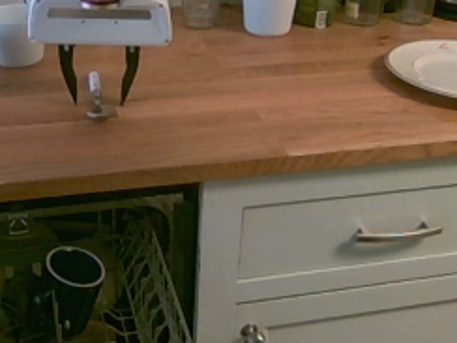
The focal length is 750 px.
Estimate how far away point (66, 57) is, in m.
1.06
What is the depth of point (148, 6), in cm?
101.7
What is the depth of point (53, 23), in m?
1.03
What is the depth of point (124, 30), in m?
1.04
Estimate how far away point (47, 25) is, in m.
1.03
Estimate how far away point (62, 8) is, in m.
1.03
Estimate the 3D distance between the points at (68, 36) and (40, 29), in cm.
4.0
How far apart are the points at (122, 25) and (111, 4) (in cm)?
3.7
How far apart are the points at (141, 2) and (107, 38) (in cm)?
7.3
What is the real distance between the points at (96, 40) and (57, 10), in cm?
6.8
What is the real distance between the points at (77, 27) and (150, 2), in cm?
10.8
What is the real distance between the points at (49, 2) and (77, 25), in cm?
4.9
